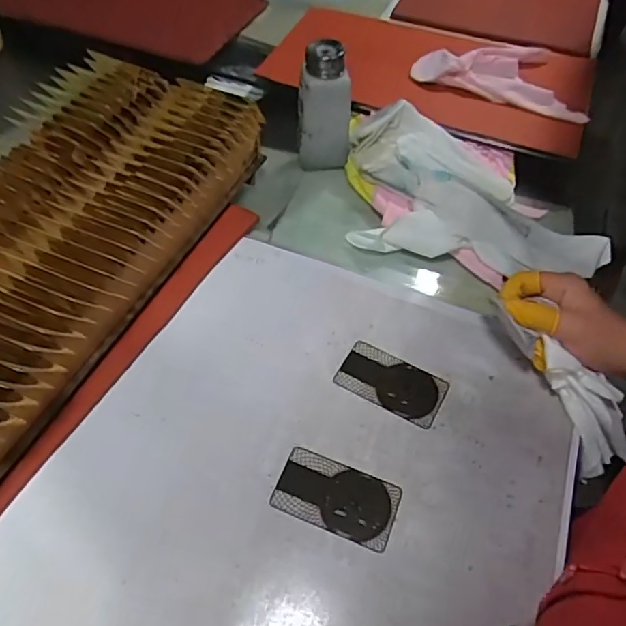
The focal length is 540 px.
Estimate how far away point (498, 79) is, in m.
0.642
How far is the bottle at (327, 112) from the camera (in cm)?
56.9
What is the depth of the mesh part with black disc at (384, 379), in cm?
44.4
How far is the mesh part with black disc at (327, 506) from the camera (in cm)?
38.5
